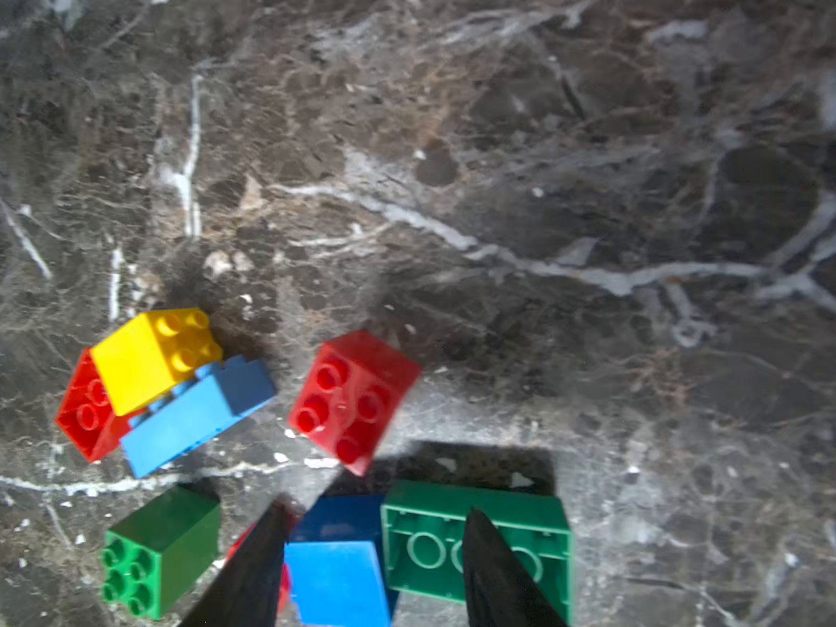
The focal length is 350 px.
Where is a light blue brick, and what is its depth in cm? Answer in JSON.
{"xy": [200, 418], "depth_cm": 14.5}
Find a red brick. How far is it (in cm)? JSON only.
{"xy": [85, 418], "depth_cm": 18.4}
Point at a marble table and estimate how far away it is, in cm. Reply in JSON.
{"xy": [525, 163], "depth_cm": 12.8}
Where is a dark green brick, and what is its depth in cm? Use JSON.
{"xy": [542, 547], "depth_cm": 11.8}
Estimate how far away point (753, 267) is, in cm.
11.1
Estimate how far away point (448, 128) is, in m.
0.135
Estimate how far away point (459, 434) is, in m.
0.145
